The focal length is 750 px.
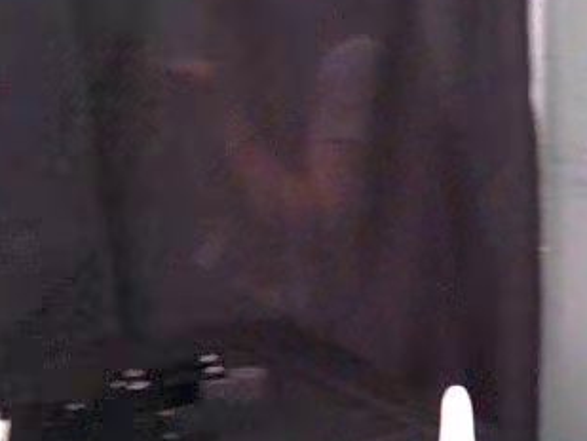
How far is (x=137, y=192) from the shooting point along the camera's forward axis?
830 millimetres

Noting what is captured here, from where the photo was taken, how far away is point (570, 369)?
2.925 feet

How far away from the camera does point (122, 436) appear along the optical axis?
37.5 centimetres

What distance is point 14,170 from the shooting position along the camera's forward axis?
774mm

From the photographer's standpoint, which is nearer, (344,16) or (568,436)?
(344,16)

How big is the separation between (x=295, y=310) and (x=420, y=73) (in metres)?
0.32

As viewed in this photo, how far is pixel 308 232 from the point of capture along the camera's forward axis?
35.27 inches

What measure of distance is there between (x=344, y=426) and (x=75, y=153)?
394 millimetres

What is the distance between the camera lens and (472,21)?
2.783 feet

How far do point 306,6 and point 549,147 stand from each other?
1.086ft

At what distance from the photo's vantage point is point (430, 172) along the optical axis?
0.89m

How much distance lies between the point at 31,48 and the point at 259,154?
25.0 cm

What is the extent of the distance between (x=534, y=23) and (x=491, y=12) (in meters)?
0.06

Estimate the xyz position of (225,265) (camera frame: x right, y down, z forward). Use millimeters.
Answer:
(-76, 52, 885)

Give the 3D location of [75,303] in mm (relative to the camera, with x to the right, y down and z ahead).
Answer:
(-227, 88, 826)

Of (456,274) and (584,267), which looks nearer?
(584,267)

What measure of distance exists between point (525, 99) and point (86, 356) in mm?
567

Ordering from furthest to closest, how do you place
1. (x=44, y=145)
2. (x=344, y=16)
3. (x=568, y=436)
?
(x=568, y=436) → (x=344, y=16) → (x=44, y=145)

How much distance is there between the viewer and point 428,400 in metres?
0.65

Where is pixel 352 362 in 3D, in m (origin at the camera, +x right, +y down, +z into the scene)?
(0.061, 0.145, 0.759)

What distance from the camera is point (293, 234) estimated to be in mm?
894

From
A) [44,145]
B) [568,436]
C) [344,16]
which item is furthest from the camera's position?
[568,436]

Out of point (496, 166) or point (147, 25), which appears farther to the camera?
point (496, 166)
